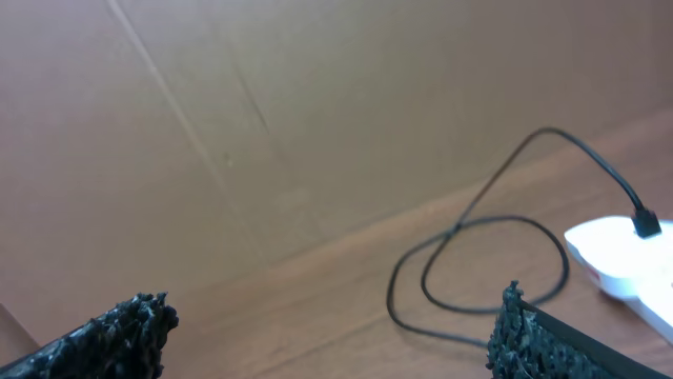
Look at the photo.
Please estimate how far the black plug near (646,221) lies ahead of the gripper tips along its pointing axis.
That'd be 6.1in.
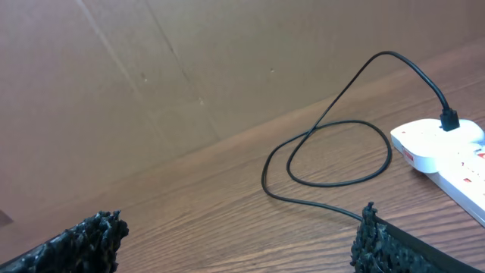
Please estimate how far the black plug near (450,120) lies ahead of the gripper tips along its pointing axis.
That'd be 6.6in.
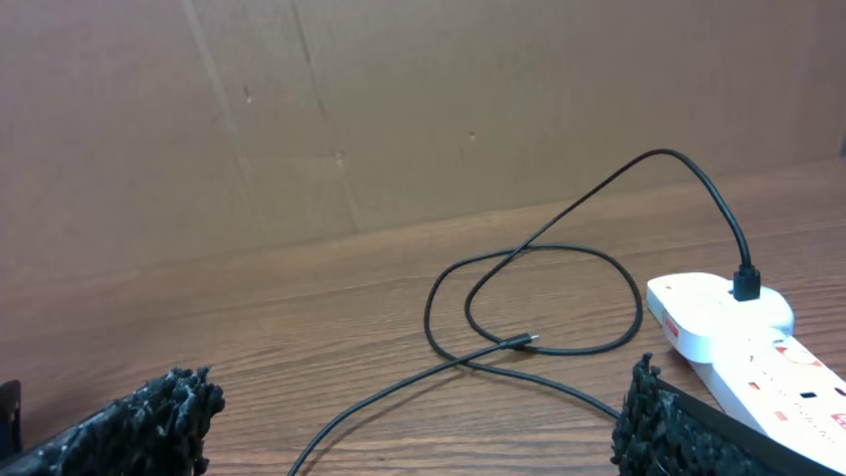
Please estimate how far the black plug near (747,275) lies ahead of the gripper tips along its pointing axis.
That'd be 6.6in.
